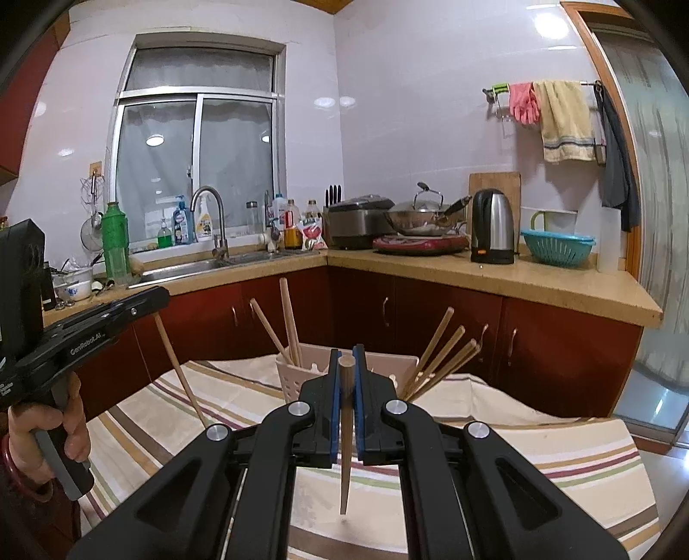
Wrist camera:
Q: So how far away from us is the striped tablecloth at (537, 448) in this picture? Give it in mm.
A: 268
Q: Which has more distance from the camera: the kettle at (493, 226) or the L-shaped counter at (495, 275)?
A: kettle
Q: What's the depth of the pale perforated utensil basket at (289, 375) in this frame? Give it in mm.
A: 330
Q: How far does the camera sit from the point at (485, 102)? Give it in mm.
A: 859
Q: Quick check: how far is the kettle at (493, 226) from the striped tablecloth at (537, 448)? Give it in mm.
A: 601
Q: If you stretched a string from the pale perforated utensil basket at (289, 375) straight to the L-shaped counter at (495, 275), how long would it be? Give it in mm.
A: 519
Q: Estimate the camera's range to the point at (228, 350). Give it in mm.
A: 856
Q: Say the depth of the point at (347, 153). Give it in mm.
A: 1662
